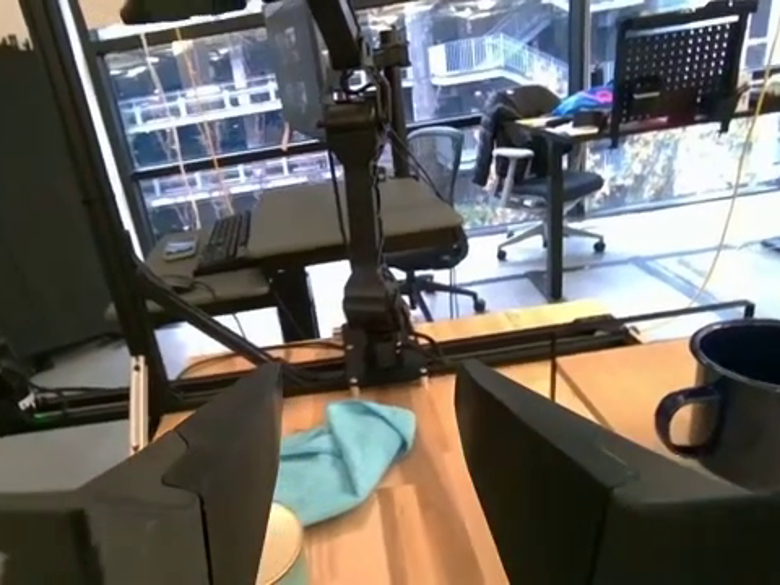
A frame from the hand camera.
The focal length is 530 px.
Operator: Given the wrist camera frame, should the end effector be moved up or down to point directly at the handle near (699, 395)?
Robot: Down.
Operator: Self-check: in my camera frame, up or down to aim at the black mug?
Robot: Down.
Operator: How much do the fingers need to go left or right to get in line with the black mug in cm? No need to be exact.
Robot: 27 centimetres to the right.
Operator: What lateral correction lines the TCP up with the handle near (699, 395) in cm? No need to be exact.
Robot: 25 centimetres to the right.
Operator: Looking down the gripper's axis, how far ahead of the tips is the handle near (699, 395) in cm? No need to be exact.
Robot: ~22 centimetres.
Operator: After going 30 centimetres forward, am I still short of the black mug? (yes/no)
Robot: No.
